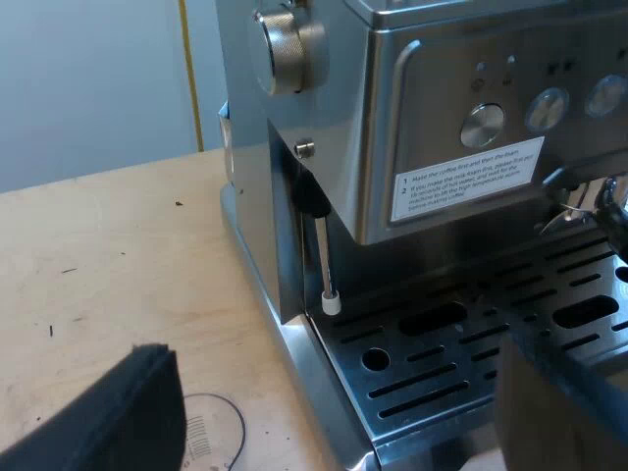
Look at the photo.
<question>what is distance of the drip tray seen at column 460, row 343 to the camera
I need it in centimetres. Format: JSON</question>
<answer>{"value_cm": 42.2}</answer>
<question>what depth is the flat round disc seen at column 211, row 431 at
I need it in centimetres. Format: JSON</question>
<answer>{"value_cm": 43.3}</answer>
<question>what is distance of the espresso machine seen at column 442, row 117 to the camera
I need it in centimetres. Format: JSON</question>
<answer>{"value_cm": 21.9}</answer>
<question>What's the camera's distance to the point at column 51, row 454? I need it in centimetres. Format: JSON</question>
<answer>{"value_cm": 7.7}</answer>
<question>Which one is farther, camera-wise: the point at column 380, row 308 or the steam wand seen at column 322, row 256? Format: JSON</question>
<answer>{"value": "point at column 380, row 308"}</answer>
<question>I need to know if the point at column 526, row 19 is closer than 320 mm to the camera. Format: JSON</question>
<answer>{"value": true}</answer>
